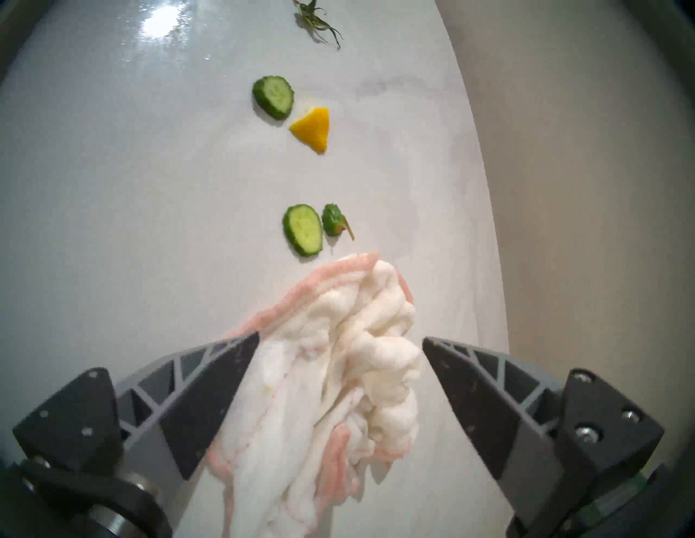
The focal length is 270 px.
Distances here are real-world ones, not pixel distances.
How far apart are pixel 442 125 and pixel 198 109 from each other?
0.42 metres

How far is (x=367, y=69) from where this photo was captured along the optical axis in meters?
0.25

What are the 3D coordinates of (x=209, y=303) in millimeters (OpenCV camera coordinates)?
(-56, 16, 108)

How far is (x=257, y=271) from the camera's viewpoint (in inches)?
5.02

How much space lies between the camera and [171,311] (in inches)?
3.79

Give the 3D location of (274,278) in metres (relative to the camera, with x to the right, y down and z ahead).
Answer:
(-0.035, 0.006, 0.135)

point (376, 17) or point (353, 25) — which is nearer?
point (353, 25)

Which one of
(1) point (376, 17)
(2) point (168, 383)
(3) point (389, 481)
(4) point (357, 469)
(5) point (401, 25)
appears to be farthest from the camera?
(5) point (401, 25)

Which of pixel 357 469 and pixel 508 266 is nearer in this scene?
pixel 357 469

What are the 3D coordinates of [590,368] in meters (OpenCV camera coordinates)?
(0.783, 0.326, 0.686)

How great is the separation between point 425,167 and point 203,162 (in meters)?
0.28

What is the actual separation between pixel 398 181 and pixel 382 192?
0.04 metres

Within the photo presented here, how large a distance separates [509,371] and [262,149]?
14.9 cm

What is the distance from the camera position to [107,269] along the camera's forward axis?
0.265 feet

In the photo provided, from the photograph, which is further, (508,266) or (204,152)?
(508,266)

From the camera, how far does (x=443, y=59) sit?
1.798 ft

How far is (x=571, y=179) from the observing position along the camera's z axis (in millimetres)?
683

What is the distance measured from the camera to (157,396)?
65mm

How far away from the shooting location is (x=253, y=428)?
99 millimetres

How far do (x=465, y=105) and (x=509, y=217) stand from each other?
0.39 meters

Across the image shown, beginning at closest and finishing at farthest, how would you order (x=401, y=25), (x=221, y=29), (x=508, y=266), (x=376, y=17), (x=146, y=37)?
(x=146, y=37) → (x=221, y=29) → (x=376, y=17) → (x=401, y=25) → (x=508, y=266)

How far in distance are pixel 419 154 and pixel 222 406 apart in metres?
0.33

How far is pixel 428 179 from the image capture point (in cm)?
32.9
